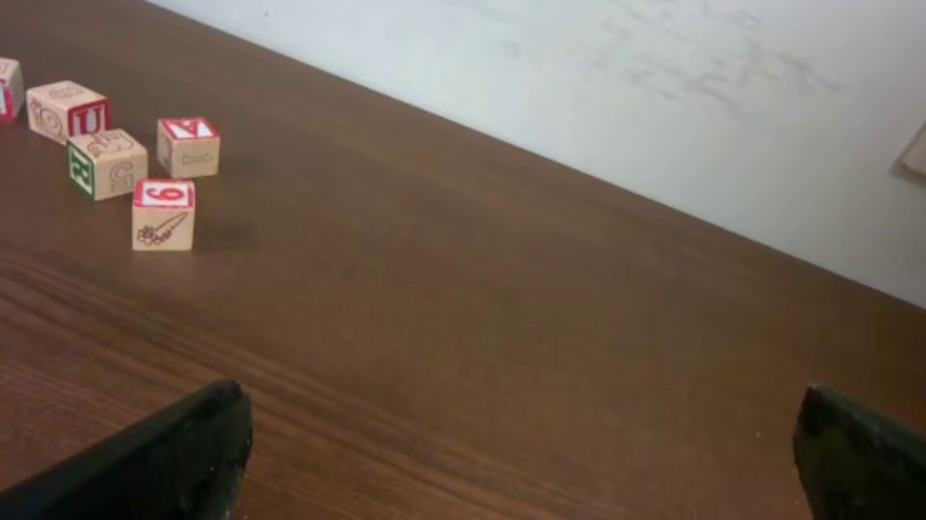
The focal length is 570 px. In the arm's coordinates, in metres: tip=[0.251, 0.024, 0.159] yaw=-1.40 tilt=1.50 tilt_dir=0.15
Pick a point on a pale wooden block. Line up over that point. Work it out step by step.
Pale wooden block: at (105, 153)
Spot straight below the gripper: below the picture
Offset right in the picture ≈ -0.216 m
Offset up in the picture ≈ 0.238 m
Picture right, in the arm's axes = (cos(yaw), sin(yaw)) = (cos(-1.40), sin(-1.40)) = (0.170, -0.985)
Picture up, in the arm's axes = (-sin(yaw), cos(yaw)) = (0.985, 0.170)
Move = offset right · picture right + offset up · picture up = -0.216 · (0.170, -0.985) + 0.238 · (0.985, 0.170) = (0.198, 0.253) m
Goal = tip + move = (0.251, 0.024) + (0.198, 0.253) = (0.449, 0.277) m
Distance to move = √(0.198² + 0.253²) = 0.321 m
Already lined up (within 0.02 m)? 0.321 ≥ 0.02, so no
